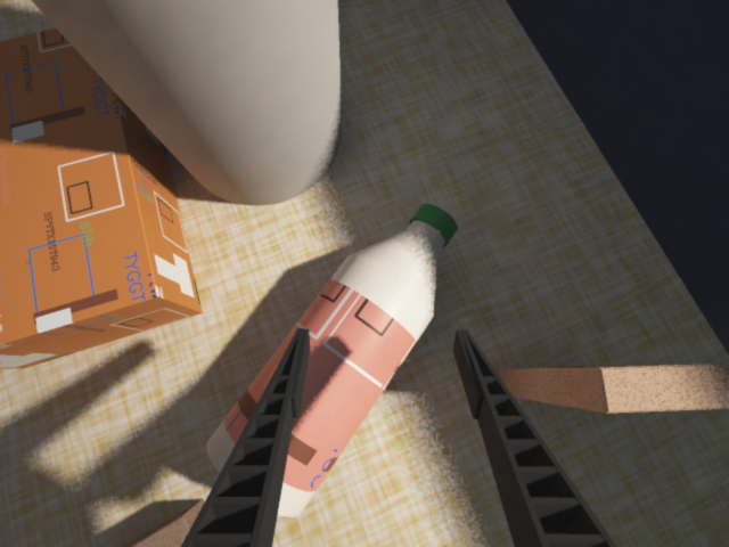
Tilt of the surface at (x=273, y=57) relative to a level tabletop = 89 degrees
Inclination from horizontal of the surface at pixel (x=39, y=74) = 0 degrees
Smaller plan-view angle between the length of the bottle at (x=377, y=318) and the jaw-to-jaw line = 55 degrees
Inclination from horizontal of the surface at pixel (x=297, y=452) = 23 degrees
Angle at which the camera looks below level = 76 degrees
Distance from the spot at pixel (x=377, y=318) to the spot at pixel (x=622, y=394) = 116mm
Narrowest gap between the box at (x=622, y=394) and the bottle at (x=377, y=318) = 59mm
